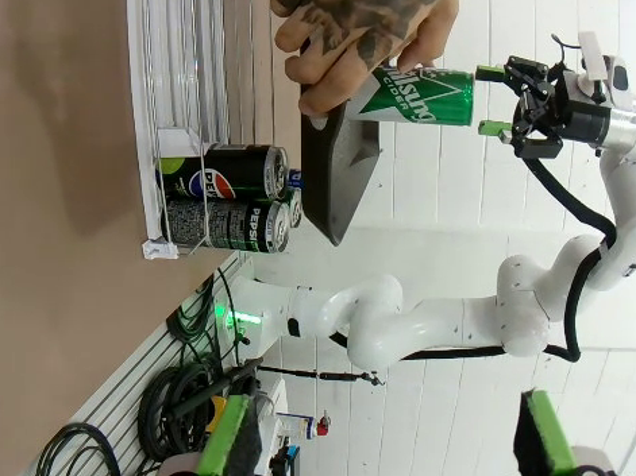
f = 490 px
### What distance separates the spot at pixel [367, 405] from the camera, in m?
2.307

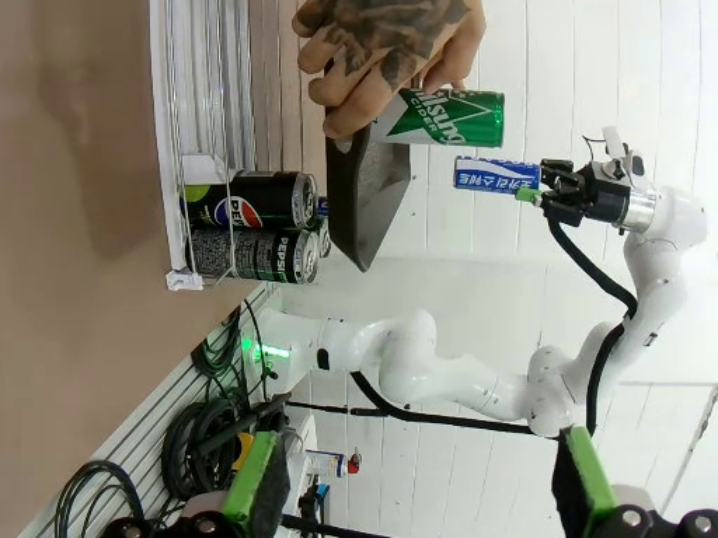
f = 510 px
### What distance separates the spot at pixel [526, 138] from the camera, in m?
1.813

